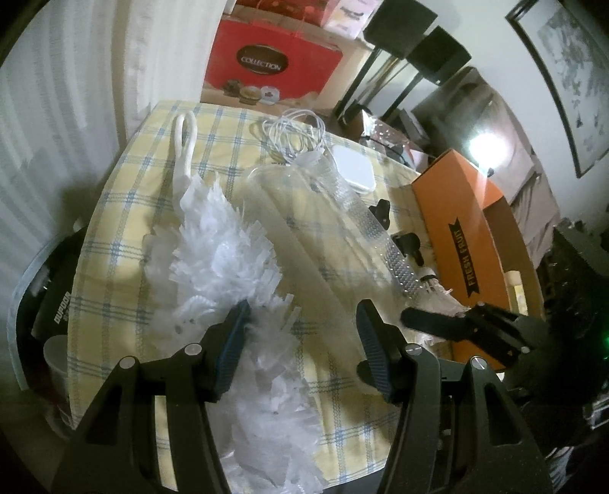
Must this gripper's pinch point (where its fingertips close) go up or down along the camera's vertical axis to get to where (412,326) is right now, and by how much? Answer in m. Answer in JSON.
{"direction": "down", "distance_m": 0.030}

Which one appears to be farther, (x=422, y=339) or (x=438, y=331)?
(x=422, y=339)

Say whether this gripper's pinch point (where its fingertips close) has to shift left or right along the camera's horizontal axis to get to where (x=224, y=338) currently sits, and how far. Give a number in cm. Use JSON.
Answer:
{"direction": "left", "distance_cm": 3.0}

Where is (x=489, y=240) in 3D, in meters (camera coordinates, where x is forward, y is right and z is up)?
(0.203, 0.209, 0.006)

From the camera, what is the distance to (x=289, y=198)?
0.734ft

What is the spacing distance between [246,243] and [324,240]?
11.1 cm

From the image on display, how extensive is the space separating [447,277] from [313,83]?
0.493 m

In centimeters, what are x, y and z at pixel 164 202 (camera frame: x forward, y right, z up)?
(17.1, -11.6, 3.6)

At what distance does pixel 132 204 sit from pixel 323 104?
628 mm

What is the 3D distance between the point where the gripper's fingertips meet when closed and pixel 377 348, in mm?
55

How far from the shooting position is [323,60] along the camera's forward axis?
0.401 meters

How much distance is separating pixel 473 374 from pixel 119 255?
218 millimetres

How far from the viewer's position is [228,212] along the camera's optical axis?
12.9 cm

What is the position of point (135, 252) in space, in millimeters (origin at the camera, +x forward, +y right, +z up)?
(146, -127, -5)

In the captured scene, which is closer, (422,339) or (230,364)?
(230,364)

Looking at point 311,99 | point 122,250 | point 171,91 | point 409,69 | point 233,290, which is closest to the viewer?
point 233,290

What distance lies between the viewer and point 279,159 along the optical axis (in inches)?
9.45

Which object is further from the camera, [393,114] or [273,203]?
[393,114]

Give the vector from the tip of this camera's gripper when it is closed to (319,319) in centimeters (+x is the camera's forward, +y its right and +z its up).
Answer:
(5.2, 1.4, -2.5)

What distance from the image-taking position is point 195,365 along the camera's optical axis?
67 millimetres

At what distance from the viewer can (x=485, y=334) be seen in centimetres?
12.2

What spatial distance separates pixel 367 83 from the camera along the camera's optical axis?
856mm

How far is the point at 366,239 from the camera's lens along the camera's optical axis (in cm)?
23.9

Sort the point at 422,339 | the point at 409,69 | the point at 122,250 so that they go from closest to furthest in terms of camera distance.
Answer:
the point at 122,250 < the point at 422,339 < the point at 409,69

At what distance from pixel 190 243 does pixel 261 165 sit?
141 mm

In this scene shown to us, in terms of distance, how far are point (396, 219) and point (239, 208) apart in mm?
192

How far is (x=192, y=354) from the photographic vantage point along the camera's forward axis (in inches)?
2.82
